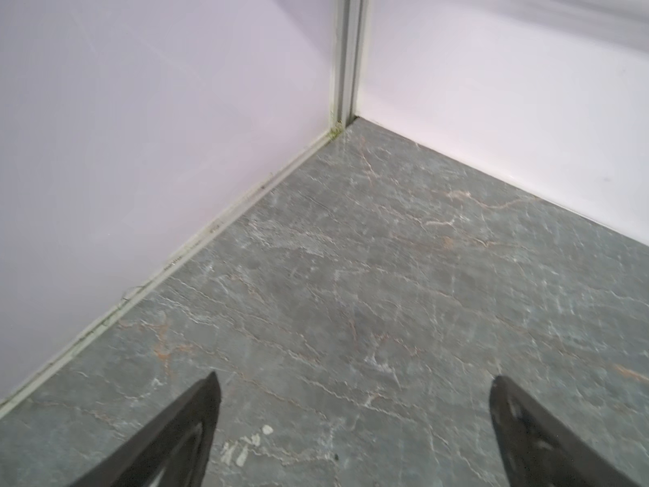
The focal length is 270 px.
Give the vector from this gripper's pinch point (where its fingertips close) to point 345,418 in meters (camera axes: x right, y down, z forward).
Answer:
(0.010, 0.079, 0.122)

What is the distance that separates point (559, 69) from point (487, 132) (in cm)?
10.0

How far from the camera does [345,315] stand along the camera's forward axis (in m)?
0.265

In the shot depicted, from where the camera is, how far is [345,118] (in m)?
0.476

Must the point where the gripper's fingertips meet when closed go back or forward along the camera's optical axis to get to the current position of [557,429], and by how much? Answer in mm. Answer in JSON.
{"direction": "back", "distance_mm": 27}

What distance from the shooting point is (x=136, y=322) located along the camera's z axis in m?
0.263

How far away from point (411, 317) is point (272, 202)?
0.208m

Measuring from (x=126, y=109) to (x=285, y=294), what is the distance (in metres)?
0.192

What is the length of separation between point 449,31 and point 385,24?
92mm

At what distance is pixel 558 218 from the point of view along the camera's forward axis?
34.3 cm

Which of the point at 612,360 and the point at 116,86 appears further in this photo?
the point at 612,360

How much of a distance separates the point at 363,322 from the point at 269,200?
185 millimetres

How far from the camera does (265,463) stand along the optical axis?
20.2cm

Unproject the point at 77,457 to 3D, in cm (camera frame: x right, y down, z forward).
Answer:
(-16.9, 13.8, 20.7)

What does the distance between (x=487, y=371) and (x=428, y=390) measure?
0.192ft

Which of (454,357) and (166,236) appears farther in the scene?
(166,236)

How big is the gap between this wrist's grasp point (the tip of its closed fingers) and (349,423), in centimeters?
14.6

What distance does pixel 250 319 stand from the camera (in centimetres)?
26.3

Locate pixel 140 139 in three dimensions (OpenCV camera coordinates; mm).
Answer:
(-152, -81, 241)

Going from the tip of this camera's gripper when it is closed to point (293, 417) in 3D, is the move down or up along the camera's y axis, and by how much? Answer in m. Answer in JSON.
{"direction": "down", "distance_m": 0.077}

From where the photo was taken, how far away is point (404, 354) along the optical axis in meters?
0.245

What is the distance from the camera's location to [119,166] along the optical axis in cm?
23.6

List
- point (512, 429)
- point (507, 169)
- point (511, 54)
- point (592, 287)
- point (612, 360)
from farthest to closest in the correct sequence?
point (507, 169), point (511, 54), point (592, 287), point (612, 360), point (512, 429)

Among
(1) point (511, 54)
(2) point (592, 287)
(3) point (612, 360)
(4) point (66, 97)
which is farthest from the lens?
(1) point (511, 54)

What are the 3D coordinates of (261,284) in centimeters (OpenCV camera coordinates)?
(-6.2, 3.9, 28.4)

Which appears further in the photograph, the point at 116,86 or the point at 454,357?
the point at 454,357

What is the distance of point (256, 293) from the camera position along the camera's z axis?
0.912ft
